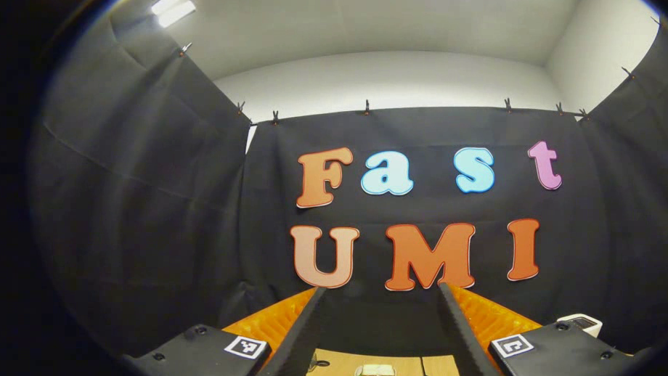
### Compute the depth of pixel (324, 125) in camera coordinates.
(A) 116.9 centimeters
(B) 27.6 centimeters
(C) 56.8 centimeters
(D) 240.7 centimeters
A

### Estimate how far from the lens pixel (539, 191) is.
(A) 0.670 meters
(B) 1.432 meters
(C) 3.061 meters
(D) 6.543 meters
A

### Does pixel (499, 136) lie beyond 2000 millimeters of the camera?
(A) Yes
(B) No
B

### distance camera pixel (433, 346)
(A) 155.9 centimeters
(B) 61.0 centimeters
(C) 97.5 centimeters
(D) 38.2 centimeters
B

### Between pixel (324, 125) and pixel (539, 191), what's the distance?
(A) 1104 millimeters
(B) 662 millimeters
A

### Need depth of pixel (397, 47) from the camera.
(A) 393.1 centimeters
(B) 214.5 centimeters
B

